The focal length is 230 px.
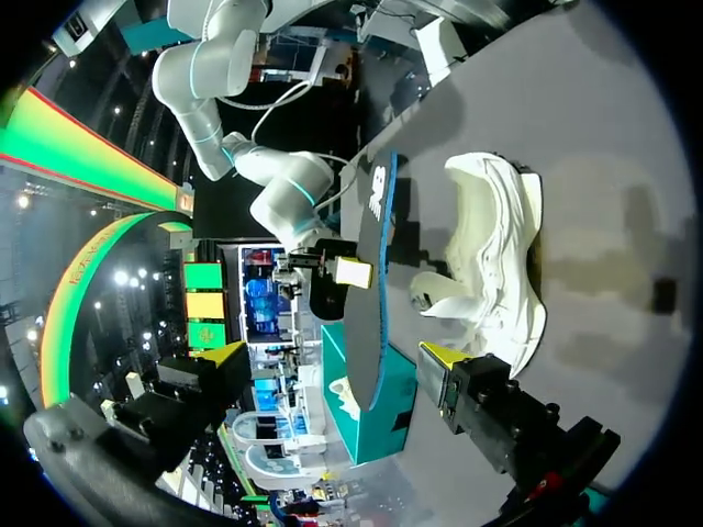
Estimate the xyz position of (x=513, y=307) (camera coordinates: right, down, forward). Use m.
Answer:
(0.181, 0.049, 0.193)

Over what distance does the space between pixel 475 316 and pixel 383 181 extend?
158 mm

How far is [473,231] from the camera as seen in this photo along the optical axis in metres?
0.256

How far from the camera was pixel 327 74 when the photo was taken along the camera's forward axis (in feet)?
11.063

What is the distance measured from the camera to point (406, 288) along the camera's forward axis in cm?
52.3

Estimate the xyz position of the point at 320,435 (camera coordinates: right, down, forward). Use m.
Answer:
(-0.488, 3.934, 4.177)

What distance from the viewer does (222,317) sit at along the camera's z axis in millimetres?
6194

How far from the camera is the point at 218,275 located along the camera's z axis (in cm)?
617.8

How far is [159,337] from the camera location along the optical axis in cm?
492.4

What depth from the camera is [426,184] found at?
0.436 metres

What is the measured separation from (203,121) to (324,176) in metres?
0.317

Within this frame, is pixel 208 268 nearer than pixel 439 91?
No

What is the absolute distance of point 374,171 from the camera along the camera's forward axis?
0.229 metres

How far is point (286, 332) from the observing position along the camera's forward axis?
647.8 cm

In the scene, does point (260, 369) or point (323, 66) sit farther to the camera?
point (260, 369)

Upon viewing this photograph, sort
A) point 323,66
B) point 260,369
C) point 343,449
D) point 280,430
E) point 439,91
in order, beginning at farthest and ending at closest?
point 260,369 > point 280,430 > point 323,66 > point 343,449 > point 439,91

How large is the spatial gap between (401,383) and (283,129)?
266.3cm

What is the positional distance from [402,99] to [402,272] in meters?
1.954

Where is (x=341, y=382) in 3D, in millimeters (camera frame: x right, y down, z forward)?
(-2, 393, 684)

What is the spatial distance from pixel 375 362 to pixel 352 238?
0.722m

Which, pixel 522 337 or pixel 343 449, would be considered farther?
pixel 343 449

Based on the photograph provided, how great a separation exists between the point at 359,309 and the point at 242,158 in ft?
1.675

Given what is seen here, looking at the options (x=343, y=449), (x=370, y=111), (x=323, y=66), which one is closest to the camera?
(x=370, y=111)
